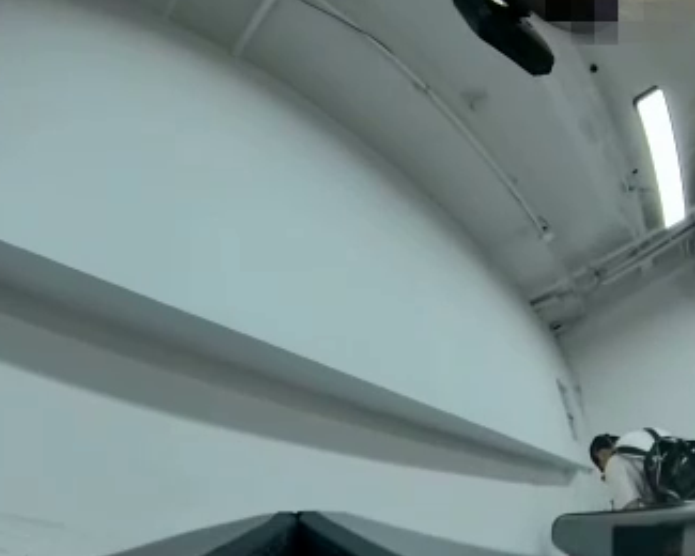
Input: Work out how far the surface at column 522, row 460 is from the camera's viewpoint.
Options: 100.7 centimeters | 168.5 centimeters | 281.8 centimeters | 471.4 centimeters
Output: 168.5 centimeters
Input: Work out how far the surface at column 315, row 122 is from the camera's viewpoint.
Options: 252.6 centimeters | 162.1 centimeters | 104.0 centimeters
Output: 162.1 centimeters
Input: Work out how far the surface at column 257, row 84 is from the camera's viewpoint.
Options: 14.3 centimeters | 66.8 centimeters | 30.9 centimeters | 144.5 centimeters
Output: 144.5 centimeters
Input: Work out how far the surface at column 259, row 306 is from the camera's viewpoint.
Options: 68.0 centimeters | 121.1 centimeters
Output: 68.0 centimeters
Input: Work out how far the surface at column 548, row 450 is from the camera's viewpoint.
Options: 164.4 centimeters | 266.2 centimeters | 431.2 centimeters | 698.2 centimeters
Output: 164.4 centimeters
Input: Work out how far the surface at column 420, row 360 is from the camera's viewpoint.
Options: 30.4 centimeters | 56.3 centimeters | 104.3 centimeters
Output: 104.3 centimeters
